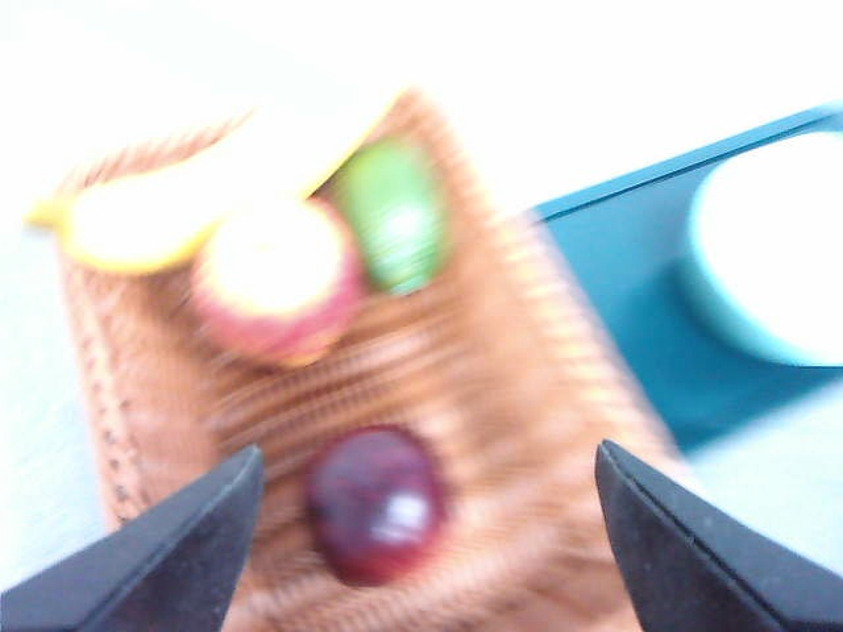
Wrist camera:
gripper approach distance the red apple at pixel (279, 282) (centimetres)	13.2
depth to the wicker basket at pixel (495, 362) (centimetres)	29.4
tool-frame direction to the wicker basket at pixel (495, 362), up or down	down
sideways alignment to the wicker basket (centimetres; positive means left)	-3.1
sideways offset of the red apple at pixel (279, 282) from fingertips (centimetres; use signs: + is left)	+6.4
